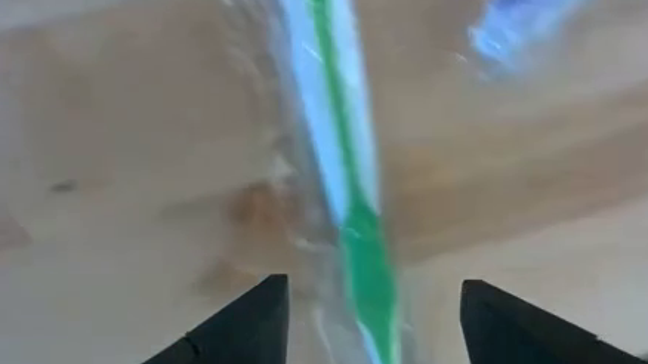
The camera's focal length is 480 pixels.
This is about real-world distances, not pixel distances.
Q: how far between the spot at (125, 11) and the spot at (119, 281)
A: 63 mm
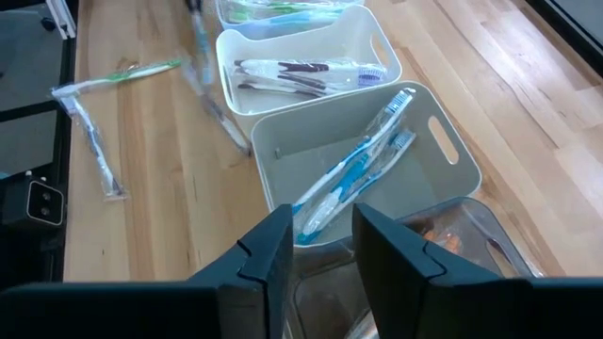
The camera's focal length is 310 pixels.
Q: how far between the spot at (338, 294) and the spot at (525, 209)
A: 232 mm
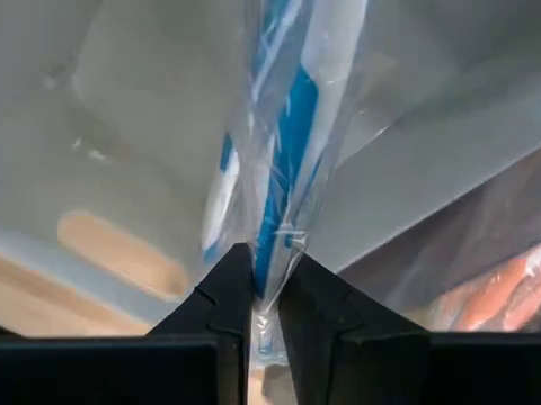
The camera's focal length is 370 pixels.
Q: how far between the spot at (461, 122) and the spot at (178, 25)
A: 110 mm
